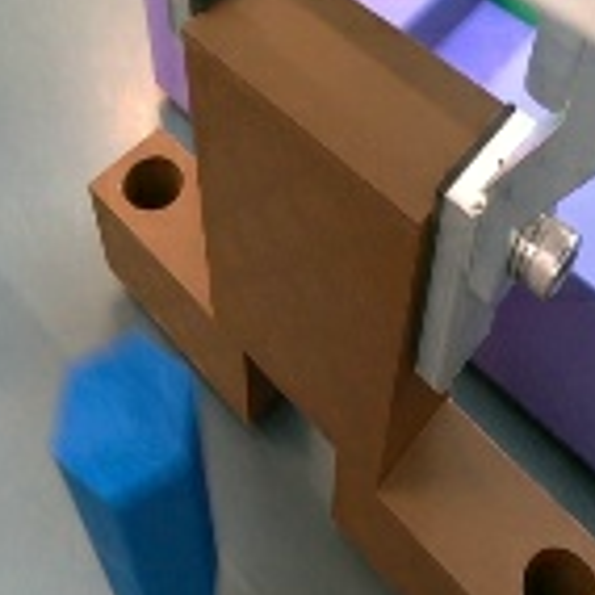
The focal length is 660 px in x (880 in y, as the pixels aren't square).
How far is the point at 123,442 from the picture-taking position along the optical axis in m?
0.095

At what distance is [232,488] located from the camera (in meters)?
0.201

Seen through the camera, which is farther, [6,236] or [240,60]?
[6,236]

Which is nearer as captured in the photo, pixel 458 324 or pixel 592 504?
pixel 458 324

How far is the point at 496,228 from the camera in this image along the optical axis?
0.108m

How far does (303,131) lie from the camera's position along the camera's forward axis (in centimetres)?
11.8

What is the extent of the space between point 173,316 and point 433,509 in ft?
0.311

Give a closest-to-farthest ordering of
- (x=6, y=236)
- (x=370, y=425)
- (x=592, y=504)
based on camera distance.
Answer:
(x=370, y=425)
(x=592, y=504)
(x=6, y=236)

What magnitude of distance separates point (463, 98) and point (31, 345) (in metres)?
0.165

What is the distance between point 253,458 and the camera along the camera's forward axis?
0.678ft

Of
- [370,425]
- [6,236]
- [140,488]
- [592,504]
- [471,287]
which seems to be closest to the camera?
[140,488]

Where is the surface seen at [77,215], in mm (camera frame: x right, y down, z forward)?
(-85, -23, 256)

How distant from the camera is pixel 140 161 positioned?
216 millimetres

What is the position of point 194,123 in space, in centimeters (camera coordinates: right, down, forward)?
(-2.2, -2.8, 14.4)

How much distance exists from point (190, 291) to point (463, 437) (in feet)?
0.270

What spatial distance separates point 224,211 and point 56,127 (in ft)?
0.522

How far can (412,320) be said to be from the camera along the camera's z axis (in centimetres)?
12.2

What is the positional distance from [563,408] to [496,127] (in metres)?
0.104

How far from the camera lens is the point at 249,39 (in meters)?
0.130

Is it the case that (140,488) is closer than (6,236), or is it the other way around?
(140,488)

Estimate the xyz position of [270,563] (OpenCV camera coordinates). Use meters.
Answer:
(-0.008, 0.059, 0.190)

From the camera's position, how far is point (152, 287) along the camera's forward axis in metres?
0.210

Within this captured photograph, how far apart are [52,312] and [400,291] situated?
0.515 feet
